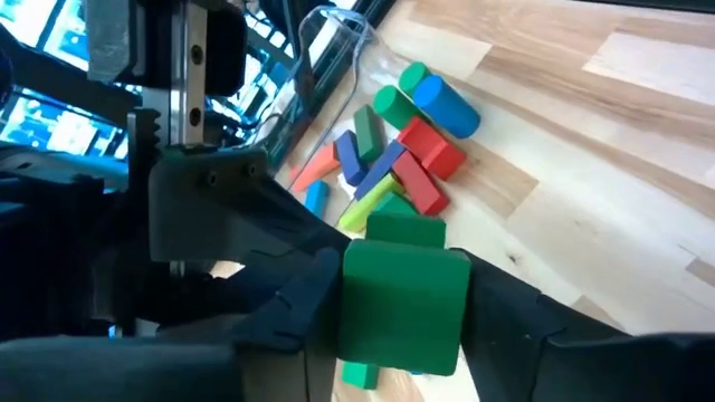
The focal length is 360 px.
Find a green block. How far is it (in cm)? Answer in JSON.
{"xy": [406, 280], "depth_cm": 8.7}
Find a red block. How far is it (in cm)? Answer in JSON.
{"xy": [430, 201], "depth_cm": 31.6}
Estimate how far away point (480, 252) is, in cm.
28.0
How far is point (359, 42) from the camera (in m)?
0.523
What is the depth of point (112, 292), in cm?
11.7
